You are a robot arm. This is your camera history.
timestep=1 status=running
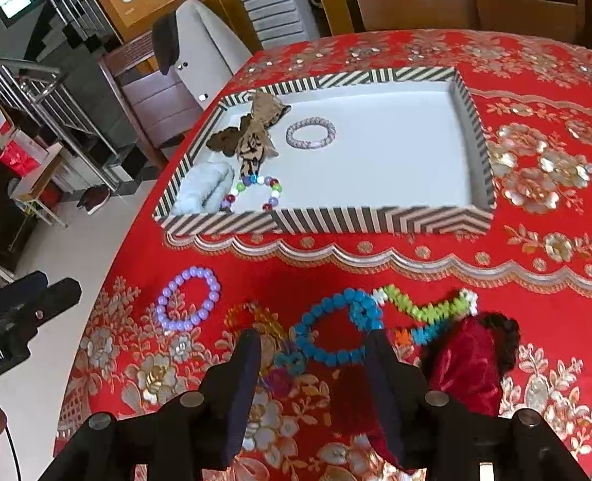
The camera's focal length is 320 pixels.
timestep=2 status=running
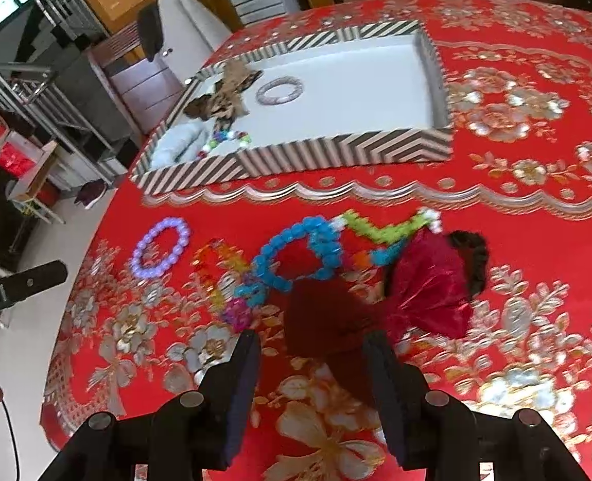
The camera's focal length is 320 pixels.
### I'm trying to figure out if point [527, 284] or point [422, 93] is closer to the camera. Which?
point [527, 284]

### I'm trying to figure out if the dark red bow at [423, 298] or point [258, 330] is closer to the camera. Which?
dark red bow at [423, 298]

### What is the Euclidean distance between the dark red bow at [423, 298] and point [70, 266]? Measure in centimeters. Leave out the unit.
227.7

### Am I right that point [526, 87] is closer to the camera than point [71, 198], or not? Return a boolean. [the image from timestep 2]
true

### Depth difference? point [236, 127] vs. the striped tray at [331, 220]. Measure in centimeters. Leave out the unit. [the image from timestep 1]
14.1

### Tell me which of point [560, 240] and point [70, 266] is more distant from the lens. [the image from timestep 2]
point [70, 266]

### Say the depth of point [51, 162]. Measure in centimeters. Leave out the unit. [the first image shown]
186.8

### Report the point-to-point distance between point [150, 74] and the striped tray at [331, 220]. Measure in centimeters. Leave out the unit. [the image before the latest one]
92.7

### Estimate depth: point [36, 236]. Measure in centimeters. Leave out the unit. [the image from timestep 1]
233.5

